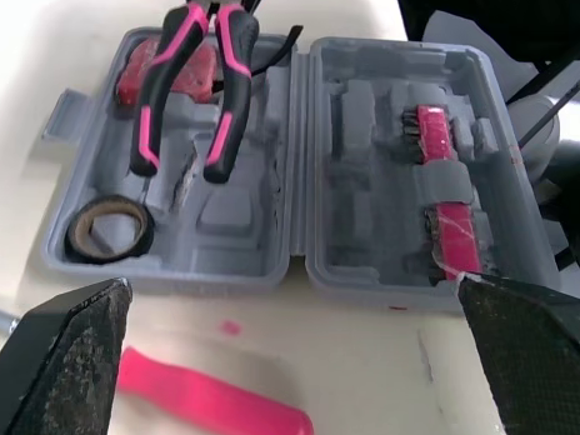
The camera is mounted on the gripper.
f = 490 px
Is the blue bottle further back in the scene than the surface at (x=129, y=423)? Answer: This photo doesn't show any blue bottle.
How far is the surface at (x=308, y=238) from where the picture was taken? Tell me briefly. Answer: It's about 239 mm away.
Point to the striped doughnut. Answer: The camera can't see the striped doughnut from here.
Does this frame include the dark tape roll? Answer: yes
